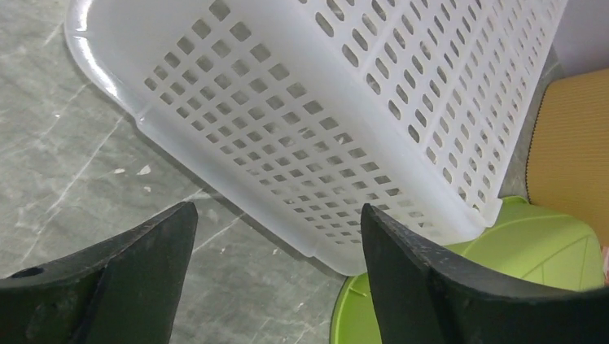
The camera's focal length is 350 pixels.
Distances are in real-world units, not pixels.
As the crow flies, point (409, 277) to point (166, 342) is 0.083 metres.
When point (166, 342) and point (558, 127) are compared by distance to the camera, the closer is point (166, 342).
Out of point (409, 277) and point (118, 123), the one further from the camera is point (118, 123).
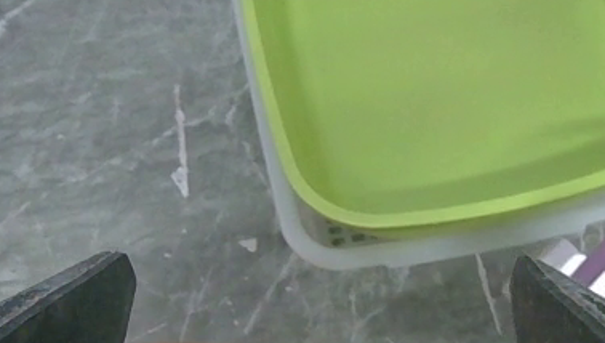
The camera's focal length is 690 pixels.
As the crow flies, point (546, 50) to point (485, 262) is 0.174 metres.
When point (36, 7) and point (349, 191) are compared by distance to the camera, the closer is point (349, 191).
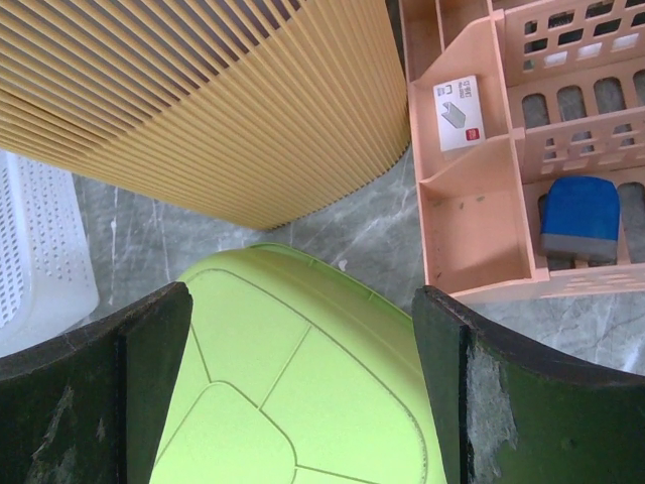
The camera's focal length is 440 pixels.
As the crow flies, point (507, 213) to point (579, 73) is 0.115 metres.
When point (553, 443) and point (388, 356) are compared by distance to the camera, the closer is point (553, 443).
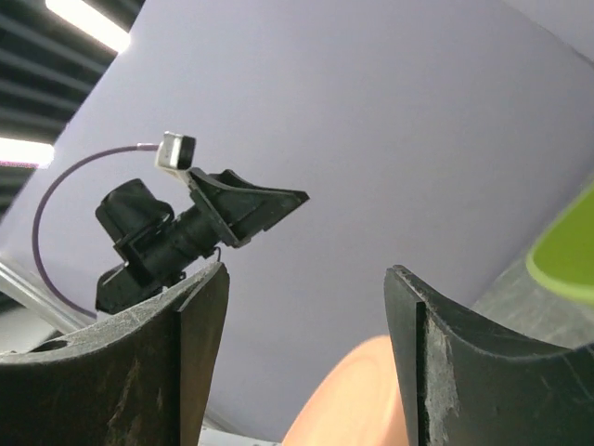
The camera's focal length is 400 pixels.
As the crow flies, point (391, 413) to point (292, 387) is 0.680 metres.
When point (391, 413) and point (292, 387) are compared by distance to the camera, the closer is point (391, 413).
